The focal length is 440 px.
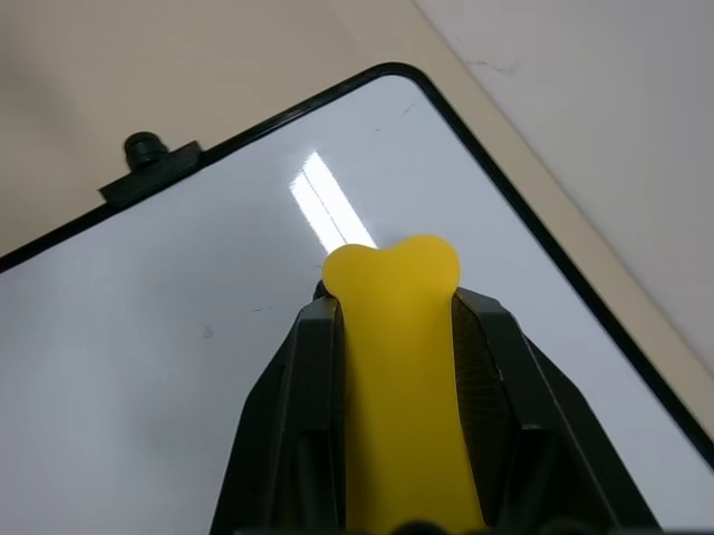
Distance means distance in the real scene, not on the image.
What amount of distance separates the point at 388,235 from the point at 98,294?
8.6 centimetres

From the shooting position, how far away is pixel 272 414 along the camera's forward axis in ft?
0.218

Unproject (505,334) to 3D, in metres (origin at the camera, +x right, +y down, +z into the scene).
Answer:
(0.027, 0.012, 0.076)

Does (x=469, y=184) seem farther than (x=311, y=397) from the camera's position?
Yes

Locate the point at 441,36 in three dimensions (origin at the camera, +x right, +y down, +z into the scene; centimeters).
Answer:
(3.3, -8.5, 16.0)

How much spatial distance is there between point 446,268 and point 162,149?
0.318 ft

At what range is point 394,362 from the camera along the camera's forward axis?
0.301 feet

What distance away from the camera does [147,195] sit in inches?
5.24

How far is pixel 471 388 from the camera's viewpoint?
80 mm

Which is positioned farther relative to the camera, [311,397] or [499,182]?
[499,182]

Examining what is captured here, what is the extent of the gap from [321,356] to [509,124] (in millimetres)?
119

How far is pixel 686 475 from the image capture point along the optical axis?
0.104m

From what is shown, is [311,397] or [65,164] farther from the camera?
[65,164]

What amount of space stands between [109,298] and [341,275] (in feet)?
0.243

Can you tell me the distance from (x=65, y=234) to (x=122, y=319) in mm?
34

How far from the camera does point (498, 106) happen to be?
154 millimetres

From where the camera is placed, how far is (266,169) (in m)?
0.136

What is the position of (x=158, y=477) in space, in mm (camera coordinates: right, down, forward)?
(-49, 54, 111)

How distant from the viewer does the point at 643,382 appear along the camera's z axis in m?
0.113

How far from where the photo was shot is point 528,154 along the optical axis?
150 mm
